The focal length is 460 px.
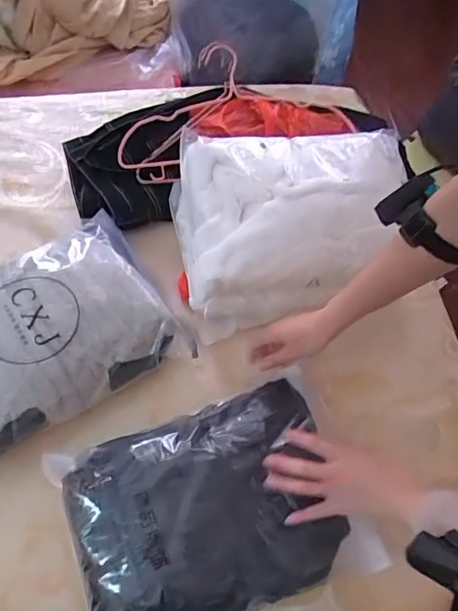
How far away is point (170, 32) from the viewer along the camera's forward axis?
1239 millimetres

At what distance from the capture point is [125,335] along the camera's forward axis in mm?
656

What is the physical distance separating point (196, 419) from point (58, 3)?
105.4 cm

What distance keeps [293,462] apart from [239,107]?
612 mm

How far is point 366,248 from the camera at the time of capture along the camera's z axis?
66.7 cm

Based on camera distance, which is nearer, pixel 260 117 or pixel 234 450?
pixel 234 450

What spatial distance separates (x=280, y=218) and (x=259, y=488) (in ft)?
1.211

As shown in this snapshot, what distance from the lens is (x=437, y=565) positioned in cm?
43.0

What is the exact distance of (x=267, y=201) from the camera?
0.683 m

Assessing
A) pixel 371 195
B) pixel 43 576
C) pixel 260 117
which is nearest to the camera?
pixel 43 576

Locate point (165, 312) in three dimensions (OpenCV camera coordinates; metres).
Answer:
(-0.093, 0.010, 0.679)

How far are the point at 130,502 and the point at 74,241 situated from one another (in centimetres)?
38.9

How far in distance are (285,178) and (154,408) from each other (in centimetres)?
40.0

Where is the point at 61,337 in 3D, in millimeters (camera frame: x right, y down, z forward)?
(-227, 43, 629)

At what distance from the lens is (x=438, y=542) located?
17.60 inches

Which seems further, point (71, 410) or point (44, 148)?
point (44, 148)

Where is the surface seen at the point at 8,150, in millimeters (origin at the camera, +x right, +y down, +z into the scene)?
(-432, -304, 908)

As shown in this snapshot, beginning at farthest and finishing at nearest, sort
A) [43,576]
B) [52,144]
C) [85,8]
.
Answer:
[85,8] > [52,144] > [43,576]

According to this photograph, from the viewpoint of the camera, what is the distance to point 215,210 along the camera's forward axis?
69.1 cm

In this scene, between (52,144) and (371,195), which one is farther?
(52,144)

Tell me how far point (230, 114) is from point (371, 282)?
432 millimetres

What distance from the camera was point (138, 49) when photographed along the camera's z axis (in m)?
1.205

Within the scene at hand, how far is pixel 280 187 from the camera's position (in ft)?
2.262
